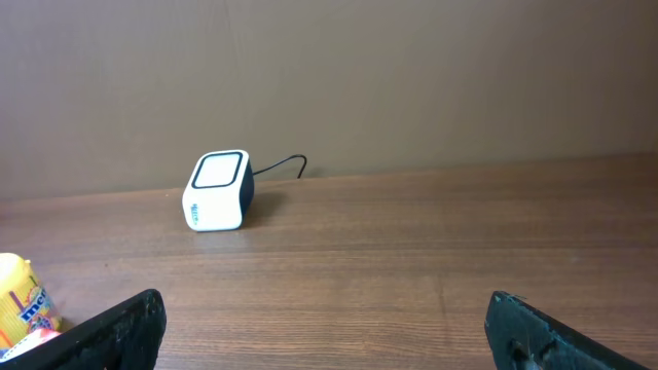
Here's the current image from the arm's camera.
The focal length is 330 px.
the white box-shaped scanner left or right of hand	left
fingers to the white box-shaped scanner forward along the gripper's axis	14.3 inches
